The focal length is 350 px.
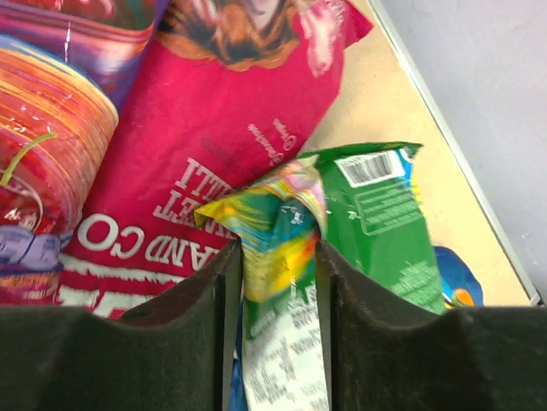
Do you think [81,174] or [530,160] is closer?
[81,174]

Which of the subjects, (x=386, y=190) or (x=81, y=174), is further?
(x=386, y=190)

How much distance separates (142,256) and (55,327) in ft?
0.321

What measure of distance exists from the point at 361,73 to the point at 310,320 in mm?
199

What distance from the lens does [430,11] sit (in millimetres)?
288

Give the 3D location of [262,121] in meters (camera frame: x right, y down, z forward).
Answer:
(-0.005, -0.035, 0.148)

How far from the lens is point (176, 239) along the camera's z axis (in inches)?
5.50

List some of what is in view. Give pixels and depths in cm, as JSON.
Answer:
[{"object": "magenta packet", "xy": [214, 152], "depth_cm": 13.4}, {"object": "green packet", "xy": [374, 233], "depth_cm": 17.6}]

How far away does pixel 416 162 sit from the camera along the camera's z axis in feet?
0.954

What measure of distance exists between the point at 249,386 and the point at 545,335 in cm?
13.7

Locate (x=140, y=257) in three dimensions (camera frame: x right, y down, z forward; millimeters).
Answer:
(-48, 19, 127)

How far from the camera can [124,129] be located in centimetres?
11.2

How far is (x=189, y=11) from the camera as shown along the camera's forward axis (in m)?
0.121

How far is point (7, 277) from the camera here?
91 millimetres

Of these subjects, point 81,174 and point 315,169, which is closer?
point 81,174

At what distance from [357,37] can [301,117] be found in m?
0.090

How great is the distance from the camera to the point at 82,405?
3.7 centimetres

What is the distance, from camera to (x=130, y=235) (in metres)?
0.120
